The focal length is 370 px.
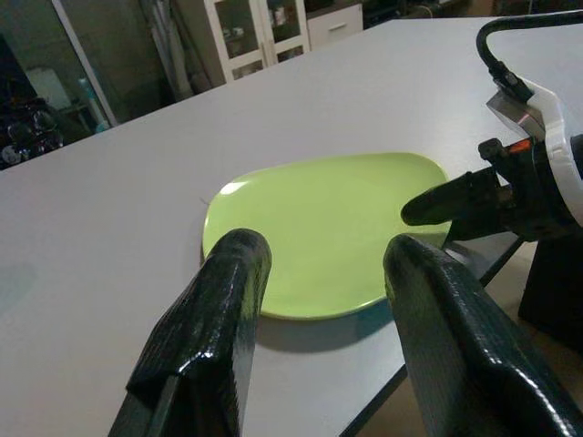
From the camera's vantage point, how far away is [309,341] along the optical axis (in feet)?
0.732

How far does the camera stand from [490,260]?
25.0cm

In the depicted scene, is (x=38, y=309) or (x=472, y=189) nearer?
(x=472, y=189)

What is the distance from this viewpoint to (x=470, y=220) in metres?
0.246

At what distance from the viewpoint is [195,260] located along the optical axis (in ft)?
1.026

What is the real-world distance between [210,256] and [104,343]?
225mm

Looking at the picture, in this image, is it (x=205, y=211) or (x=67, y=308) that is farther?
(x=205, y=211)

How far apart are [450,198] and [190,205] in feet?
0.861

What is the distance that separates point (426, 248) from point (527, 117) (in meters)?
0.173

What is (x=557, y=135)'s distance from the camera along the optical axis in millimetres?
189

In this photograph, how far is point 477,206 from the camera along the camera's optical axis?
0.756 ft

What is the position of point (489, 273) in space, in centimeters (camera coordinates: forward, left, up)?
(24.3, -12.8, -3.8)

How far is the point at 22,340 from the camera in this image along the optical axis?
0.276 meters

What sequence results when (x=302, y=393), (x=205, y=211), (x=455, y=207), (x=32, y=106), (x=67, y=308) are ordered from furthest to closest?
(x=32, y=106)
(x=205, y=211)
(x=67, y=308)
(x=455, y=207)
(x=302, y=393)

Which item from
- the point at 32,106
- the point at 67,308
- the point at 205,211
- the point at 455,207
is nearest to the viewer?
the point at 455,207

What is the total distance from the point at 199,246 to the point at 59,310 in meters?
0.121

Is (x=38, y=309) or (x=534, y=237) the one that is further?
(x=38, y=309)

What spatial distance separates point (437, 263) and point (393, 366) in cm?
14.6

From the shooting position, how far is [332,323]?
230mm

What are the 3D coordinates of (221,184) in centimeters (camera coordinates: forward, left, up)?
(42.5, 8.5, 3.7)

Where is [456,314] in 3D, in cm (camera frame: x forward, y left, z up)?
(6.3, -2.8, -1.7)

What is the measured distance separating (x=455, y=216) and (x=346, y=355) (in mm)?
118

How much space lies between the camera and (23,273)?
35.2 centimetres
